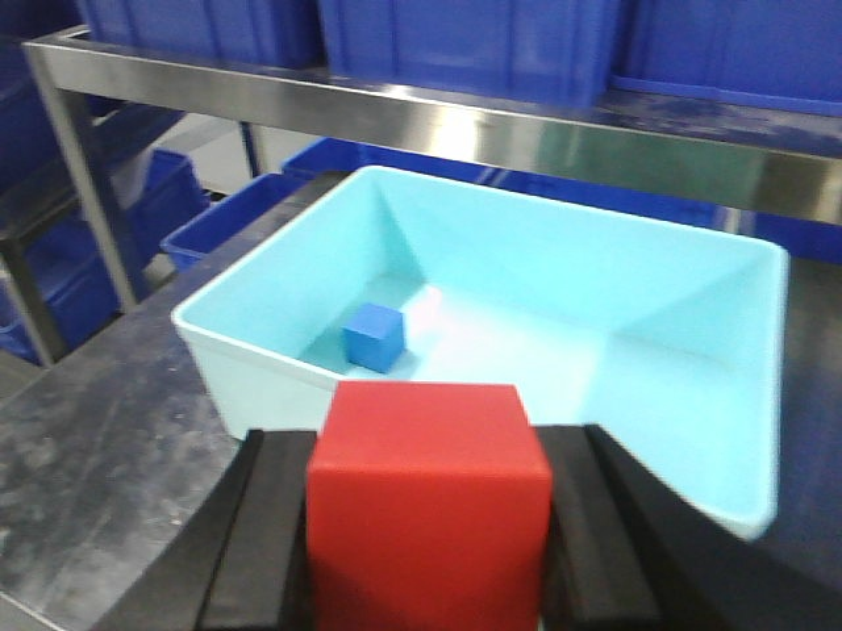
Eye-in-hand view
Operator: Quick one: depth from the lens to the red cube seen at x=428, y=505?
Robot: 89 mm, roughly.
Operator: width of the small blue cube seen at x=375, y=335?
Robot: Roughly 51 mm.
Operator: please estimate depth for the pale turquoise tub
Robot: Looks like 429 mm.
